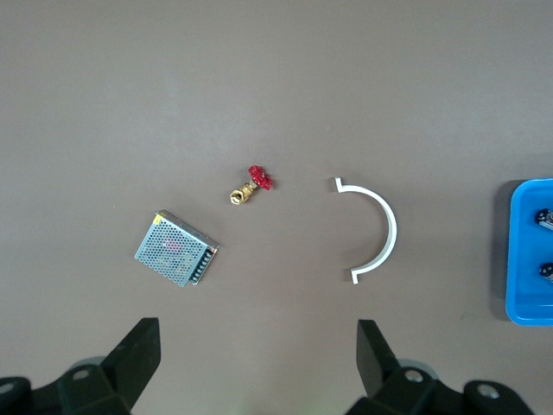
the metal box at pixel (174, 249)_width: 13 centimetres
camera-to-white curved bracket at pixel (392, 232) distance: 60 centimetres
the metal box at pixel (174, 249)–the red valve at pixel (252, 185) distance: 19 centimetres
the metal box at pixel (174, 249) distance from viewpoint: 62 centimetres
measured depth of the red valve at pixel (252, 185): 60 centimetres
